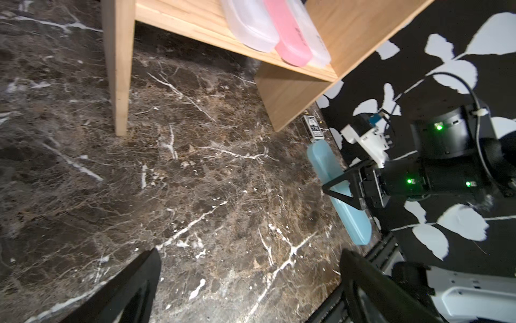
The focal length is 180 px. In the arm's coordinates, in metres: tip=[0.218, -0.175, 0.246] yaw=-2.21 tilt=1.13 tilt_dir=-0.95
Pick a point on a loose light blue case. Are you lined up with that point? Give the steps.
Loose light blue case: pixel (354, 217)
Where the gripper would land if it went straight down: (164, 273)
Error right in the picture: about 0.295 m
Error up in the picture: about 0.085 m
Picture right, in the arm's axes = (cos(yaw), sin(yaw)) = (cos(-2.21), sin(-2.21)) = (-0.597, -0.803)
Picture up, in the arm's axes = (-sin(yaw), cos(yaw)) = (0.803, -0.597)
Move = error right * picture right + error up * picture up = 0.295 * (-0.597, -0.803) + 0.085 * (0.803, -0.597) = (-0.108, -0.288) m
New position = tip + move = (0.218, -0.175) + (-0.108, -0.288) = (0.110, -0.463) m
Length of the move = sqrt((-0.108)^2 + (-0.288)^2) = 0.308 m
Lined up (within 0.02 m)? 0.308 >= 0.02, so no
